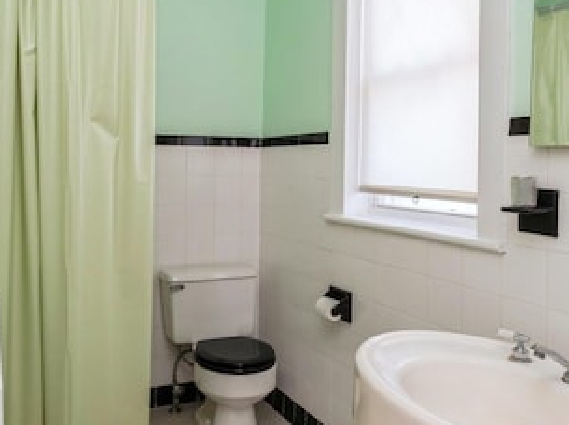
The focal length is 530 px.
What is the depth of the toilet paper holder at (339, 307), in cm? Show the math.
Opposite edges: (329, 285), (350, 323)
Real span ≈ 16.5 cm
Apparent span = √((350 - 329)² + (323 - 285)²) = 43 px
Distance = focal length · real span / apparent span = 530 · 16.5 / 43 = 203.4 cm
